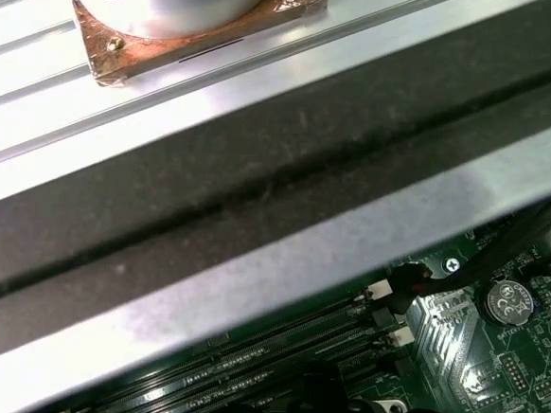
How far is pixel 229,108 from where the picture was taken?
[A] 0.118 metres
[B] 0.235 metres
[B]
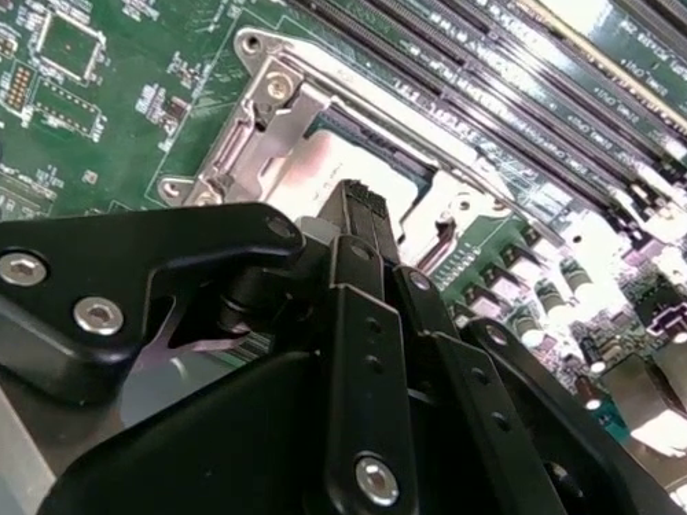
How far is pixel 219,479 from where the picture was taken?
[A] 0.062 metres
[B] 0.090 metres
[A]
